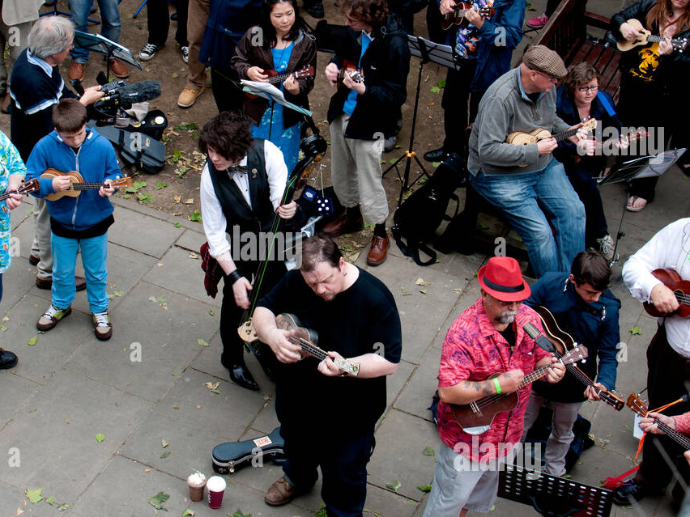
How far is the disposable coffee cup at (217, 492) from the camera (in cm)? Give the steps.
Opposite edges: (218, 475), (211, 508)
True span ~ 19.2 cm
Span in pixels = sqrt((218 - 211)**2 + (508 - 475)**2) = 34 px
Focal length ~ 1000 px
Distance = focal length * true span / span in pixels = 1000 * 19.2 / 34 = 564.7 cm
